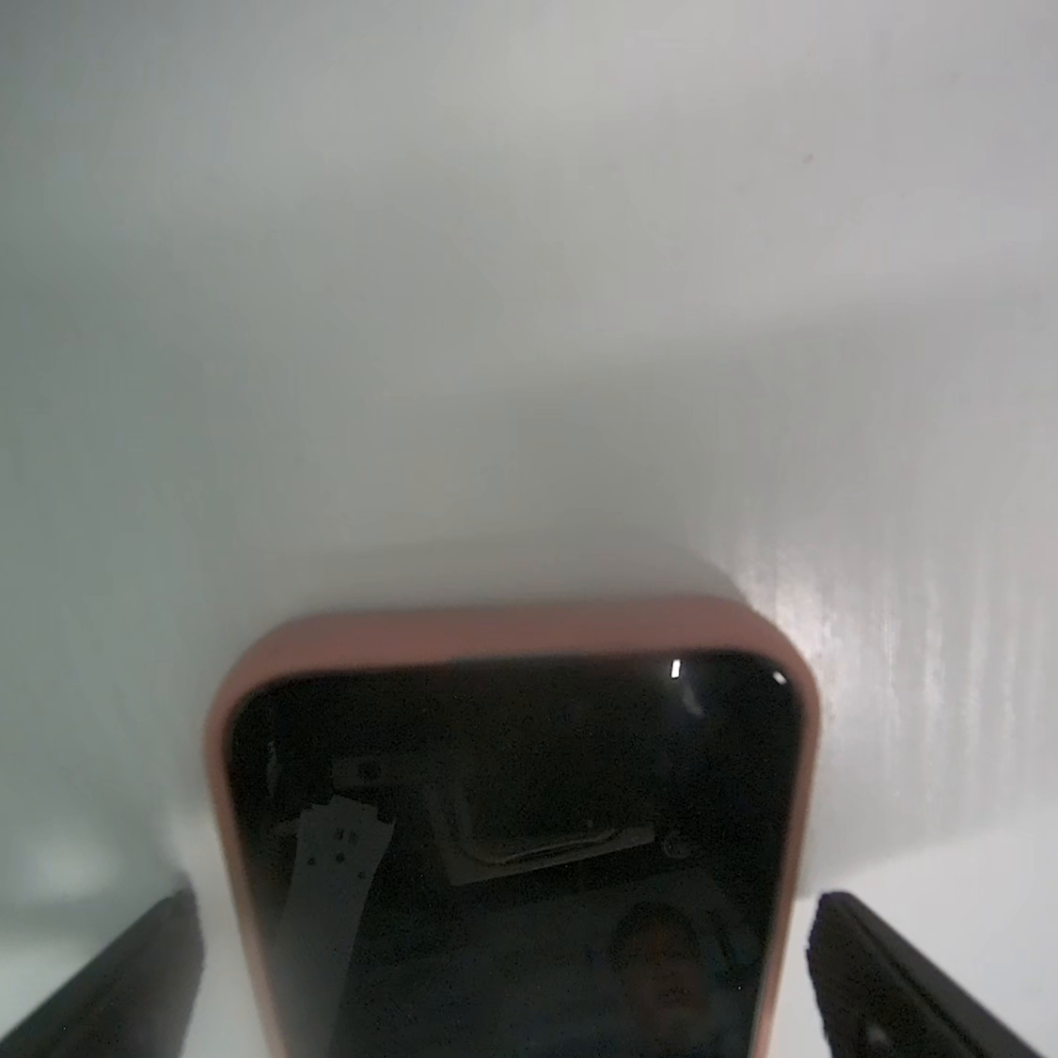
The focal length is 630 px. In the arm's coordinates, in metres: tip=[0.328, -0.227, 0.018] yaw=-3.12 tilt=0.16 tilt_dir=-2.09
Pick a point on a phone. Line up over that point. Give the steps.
Phone: pixel (513, 793)
Where the gripper would land: (503, 917)
Gap right in the image ≈ 0.001 m
Gap up in the image ≈ 0.029 m
Image right, in the arm's axes = (cos(yaw), sin(yaw)) = (cos(-3.12), sin(-3.12)) = (-1.000, -0.022)
Image up, in the arm's axes = (-sin(yaw), cos(yaw)) = (0.022, -1.000)
Move = gap right × image right + gap up × image up = 0.001 × (-1.000, -0.022) + 0.029 × (0.022, -1.000) = (0.000, -0.029) m
Target = tip + move = (0.328, -0.227) + (0.000, -0.029) = (0.328, -0.256) m
Length of the move = √(0.000² + (-0.029)²) = 0.029 m
Already lined up (within 0.02 m)? 0.029 ≥ 0.02, so no
